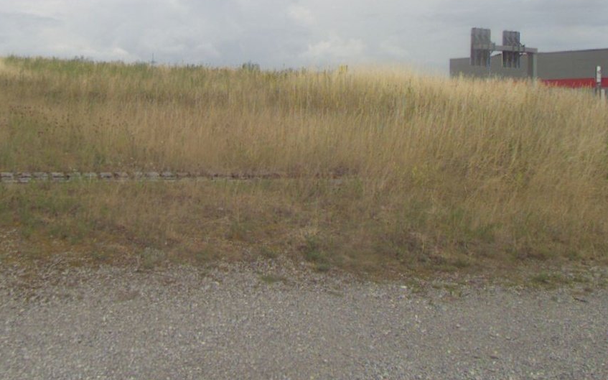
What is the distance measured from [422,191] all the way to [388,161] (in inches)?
29.0

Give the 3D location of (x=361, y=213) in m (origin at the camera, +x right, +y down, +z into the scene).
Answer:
(0.57, 0.23, 7.58)

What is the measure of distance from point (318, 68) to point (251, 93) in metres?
4.15

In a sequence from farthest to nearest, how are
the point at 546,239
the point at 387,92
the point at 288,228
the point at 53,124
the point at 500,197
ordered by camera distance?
the point at 387,92 > the point at 53,124 > the point at 500,197 > the point at 546,239 > the point at 288,228

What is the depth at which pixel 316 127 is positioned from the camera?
10921 mm

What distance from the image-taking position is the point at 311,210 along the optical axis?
7327mm

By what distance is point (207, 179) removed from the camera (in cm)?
790

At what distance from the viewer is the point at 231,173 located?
27.4 feet

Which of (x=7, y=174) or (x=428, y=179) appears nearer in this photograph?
(x=7, y=174)

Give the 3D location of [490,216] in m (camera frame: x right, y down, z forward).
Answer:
(1.92, 0.25, 7.89)

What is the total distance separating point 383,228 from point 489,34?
5630 centimetres

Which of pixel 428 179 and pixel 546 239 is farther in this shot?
pixel 428 179

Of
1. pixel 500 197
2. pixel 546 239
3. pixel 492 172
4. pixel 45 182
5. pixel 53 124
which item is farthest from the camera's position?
pixel 53 124

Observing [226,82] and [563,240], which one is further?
[226,82]

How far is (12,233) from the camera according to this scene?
18.0 ft

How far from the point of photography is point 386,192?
8370 millimetres

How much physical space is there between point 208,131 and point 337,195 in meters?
4.27

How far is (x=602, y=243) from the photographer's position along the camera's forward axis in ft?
26.1

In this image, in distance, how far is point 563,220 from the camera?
335 inches

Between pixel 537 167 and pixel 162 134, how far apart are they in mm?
5305

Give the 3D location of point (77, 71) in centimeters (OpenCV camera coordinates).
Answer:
(-712, -355, 2151)

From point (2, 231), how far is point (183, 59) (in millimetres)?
23004

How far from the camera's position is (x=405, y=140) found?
10132 millimetres
